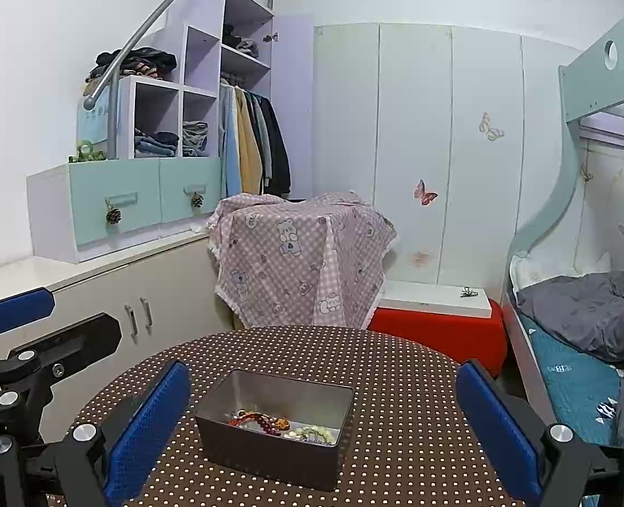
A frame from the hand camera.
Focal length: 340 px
* **point <448, 399> distance from lens:** 39.3 centimetres
* **lens-to-tin near <268, 461> distance:** 27.3 centimetres
* **point <393, 147> camera depth:** 169.4 centimetres
